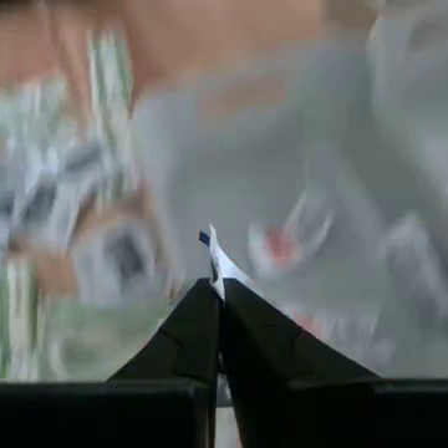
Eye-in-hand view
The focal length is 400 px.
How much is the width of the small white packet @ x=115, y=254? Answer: About 5.3 centimeters across.
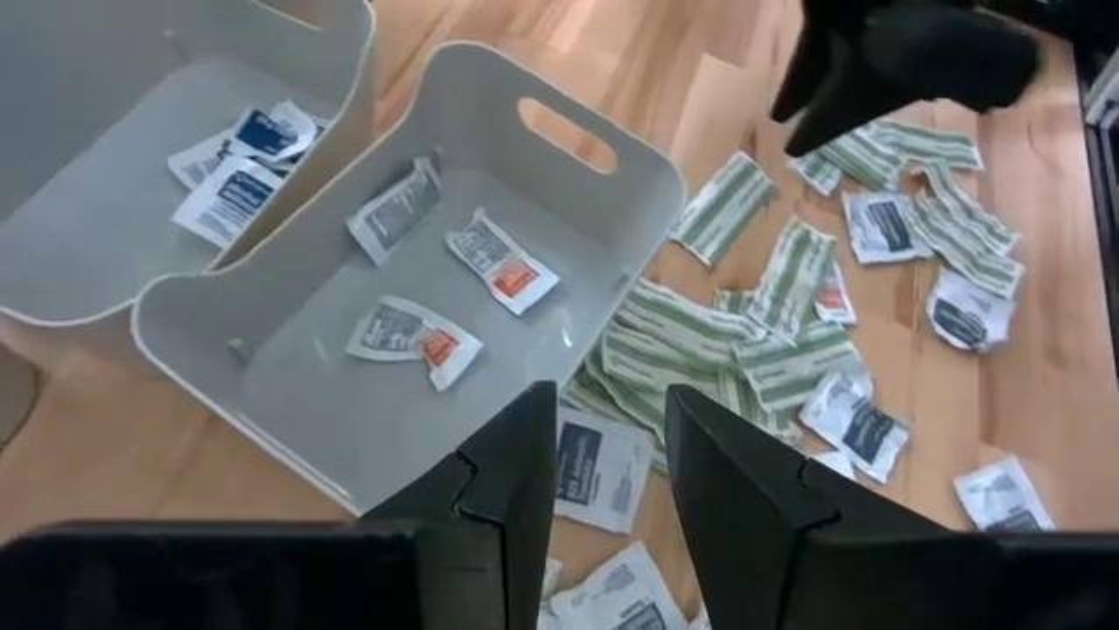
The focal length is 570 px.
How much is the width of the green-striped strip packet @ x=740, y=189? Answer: About 3.6 centimeters across.
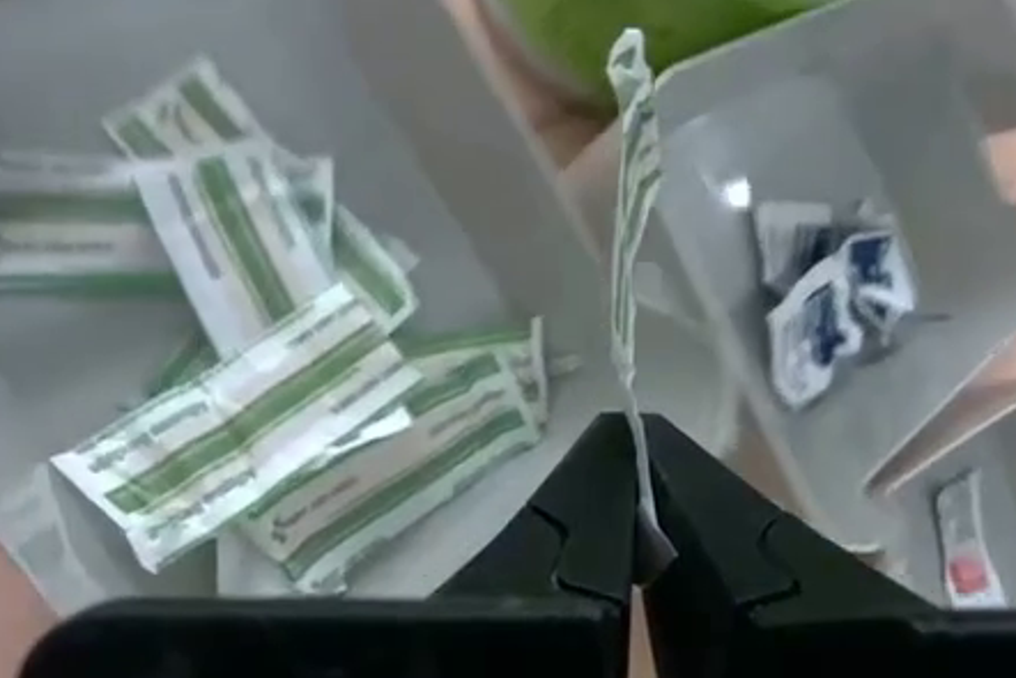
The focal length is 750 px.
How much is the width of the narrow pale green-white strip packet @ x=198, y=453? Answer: About 3.2 centimeters across.
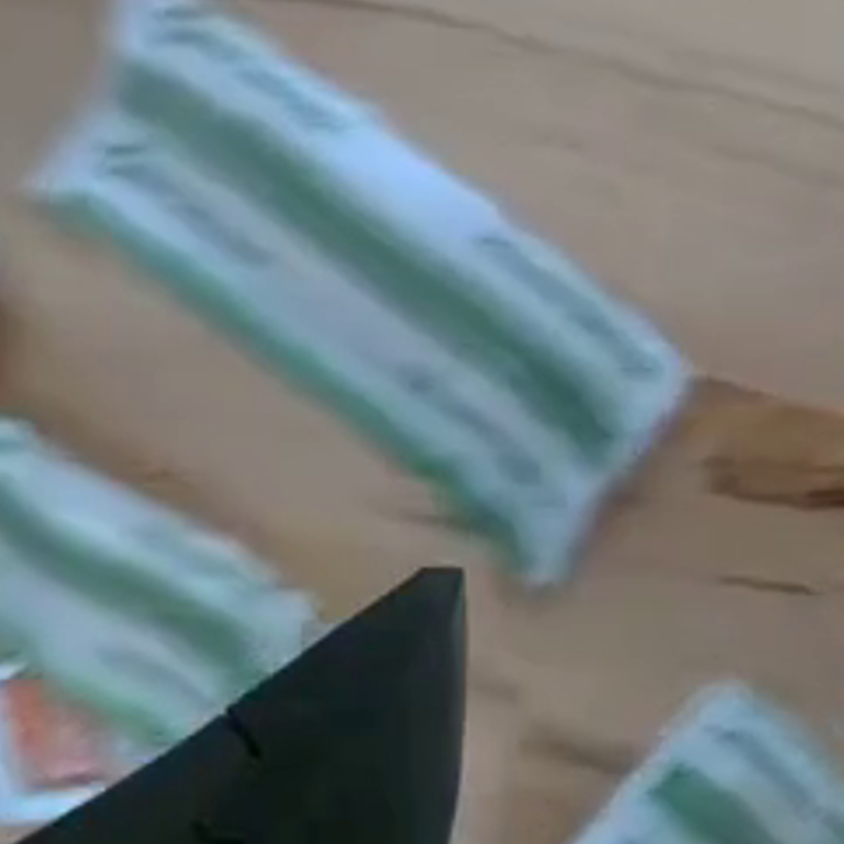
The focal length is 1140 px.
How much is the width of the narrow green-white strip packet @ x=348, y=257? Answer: About 3.4 centimeters across.
